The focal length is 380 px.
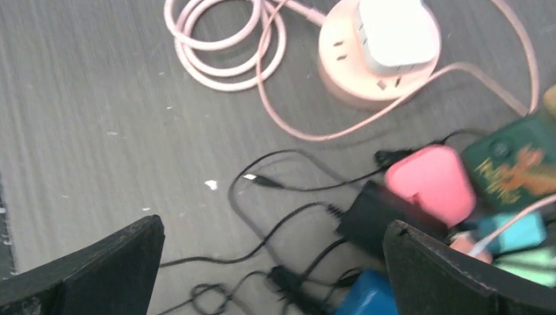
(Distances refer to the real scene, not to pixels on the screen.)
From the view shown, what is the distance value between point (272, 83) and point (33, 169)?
0.772ft

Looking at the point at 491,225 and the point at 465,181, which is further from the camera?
the point at 465,181

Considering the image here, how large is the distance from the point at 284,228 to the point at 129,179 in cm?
14.7

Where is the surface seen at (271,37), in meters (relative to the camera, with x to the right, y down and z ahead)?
(-0.006, -0.111, 0.361)

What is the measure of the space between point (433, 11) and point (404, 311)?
31.2 centimetres

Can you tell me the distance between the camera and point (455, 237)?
0.278m

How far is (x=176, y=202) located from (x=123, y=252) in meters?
0.229

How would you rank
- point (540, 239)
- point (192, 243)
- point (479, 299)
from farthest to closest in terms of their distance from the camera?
1. point (192, 243)
2. point (540, 239)
3. point (479, 299)

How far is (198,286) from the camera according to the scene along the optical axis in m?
0.317

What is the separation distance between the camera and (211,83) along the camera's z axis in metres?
0.349

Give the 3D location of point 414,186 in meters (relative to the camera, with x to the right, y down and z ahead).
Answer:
(0.106, 0.023, 0.295)

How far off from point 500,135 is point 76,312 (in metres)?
0.278

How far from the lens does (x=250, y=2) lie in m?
0.370

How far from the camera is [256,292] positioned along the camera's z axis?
0.315 metres

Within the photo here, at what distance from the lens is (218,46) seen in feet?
1.097

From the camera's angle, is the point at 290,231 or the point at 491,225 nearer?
the point at 491,225

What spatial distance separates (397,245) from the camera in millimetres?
132

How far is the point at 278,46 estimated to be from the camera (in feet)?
1.160

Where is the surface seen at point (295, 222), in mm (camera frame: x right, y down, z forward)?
(15, 56, 325)

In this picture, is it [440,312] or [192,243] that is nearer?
[440,312]

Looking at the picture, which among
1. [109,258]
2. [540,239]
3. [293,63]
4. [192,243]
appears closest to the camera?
[109,258]

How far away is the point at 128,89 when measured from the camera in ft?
1.181

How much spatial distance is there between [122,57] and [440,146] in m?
0.297
